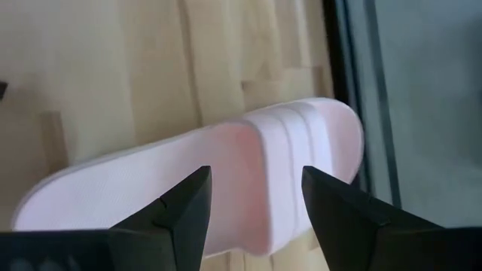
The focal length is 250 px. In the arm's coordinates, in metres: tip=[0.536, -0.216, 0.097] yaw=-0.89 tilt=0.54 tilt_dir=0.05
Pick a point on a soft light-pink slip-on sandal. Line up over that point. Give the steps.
Soft light-pink slip-on sandal: at (257, 147)
Going straight down, the gripper lands at: (228, 167)
Error right in the picture ≈ 0.011 m
Error up in the picture ≈ 0.013 m
Picture right, in the arm's axes = (cos(yaw), sin(yaw)) = (cos(-0.89), sin(-0.89)) = (0.629, -0.777)
Picture up, in the arm's axes = (-sin(yaw), cos(yaw)) = (0.777, 0.629)
Move = error right × picture right + error up × picture up = 0.011 × (0.629, -0.777) + 0.013 × (0.777, 0.629) = (0.017, 0.000) m
New position = tip + move = (0.536, -0.216) + (0.017, 0.000) = (0.553, -0.216) m
Length of the move = √(0.017² + 0.000²) = 0.017 m
Lined up already (within 0.02 m)? 0.017 < 0.02, so yes
